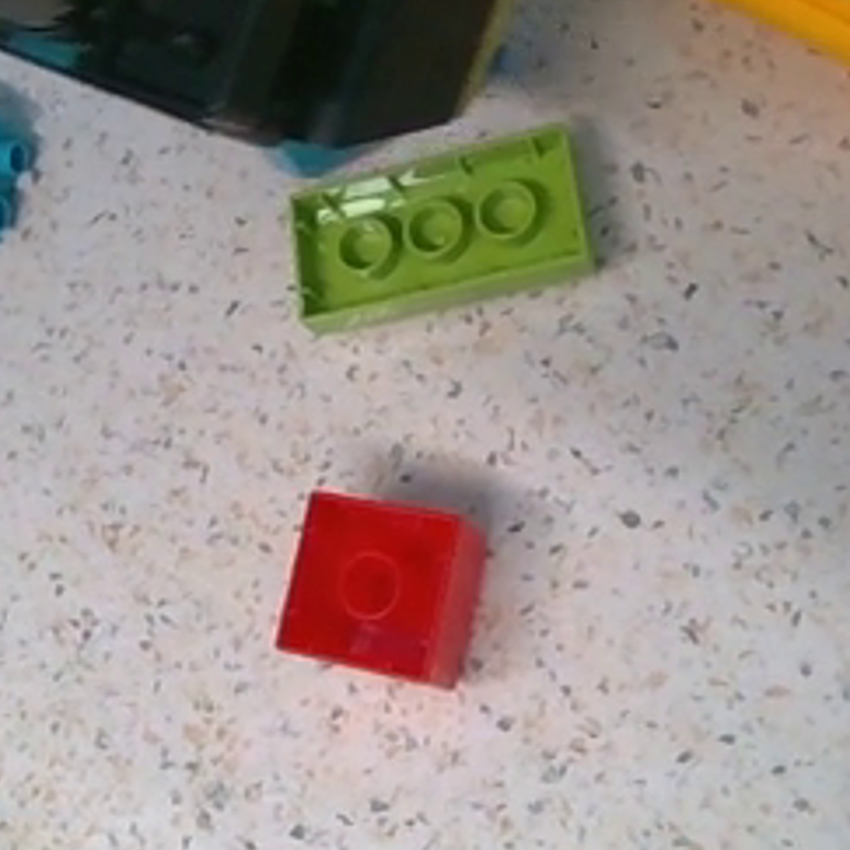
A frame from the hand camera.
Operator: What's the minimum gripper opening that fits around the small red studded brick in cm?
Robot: 3.6 cm wide.
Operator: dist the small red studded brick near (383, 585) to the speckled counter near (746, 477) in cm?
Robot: About 7.3 cm apart.
